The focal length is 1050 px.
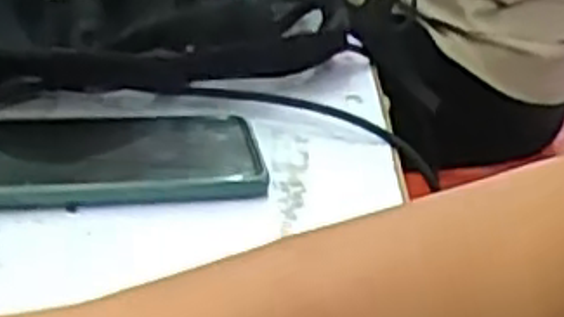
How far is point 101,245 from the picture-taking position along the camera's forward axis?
44.5 cm

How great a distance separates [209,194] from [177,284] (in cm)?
17.3

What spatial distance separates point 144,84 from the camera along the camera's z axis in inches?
21.80

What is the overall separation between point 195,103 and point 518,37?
63.2 cm

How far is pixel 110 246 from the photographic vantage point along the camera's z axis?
1.459 ft

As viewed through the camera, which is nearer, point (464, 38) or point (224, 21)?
point (224, 21)

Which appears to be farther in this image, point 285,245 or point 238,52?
point 238,52

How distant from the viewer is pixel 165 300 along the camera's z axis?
0.945 feet

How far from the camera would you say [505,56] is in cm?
109.9

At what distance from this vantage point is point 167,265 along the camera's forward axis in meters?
0.449

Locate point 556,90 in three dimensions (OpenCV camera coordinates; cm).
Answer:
(30.2, -7.4, 114.3)

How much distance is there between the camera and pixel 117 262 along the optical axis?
0.441 m

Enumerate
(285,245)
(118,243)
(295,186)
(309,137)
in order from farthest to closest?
1. (309,137)
2. (295,186)
3. (118,243)
4. (285,245)

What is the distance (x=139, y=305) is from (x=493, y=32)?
885mm

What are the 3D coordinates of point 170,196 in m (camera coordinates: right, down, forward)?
(-0.049, 0.017, 0.469)

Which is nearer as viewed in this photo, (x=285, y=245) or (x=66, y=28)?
(x=285, y=245)

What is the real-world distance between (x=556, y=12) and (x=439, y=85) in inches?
5.90

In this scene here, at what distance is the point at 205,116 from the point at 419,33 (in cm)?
59.0

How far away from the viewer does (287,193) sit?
0.485 meters

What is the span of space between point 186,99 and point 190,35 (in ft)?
0.163

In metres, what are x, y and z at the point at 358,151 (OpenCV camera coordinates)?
(0.040, -0.004, 0.542)

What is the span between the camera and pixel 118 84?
0.549 m

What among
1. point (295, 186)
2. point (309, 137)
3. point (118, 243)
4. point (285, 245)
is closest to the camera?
point (285, 245)
